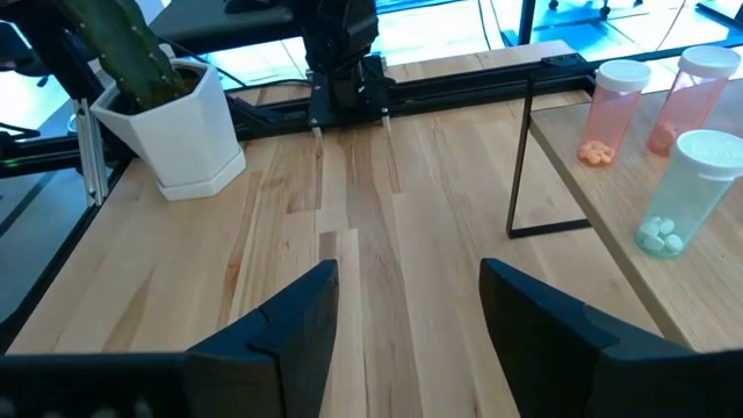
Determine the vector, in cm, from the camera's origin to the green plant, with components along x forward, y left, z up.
(36.4, 26.4, 18.2)
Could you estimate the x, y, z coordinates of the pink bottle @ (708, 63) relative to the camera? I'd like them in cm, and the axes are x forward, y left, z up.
(20.3, -18.0, 7.9)
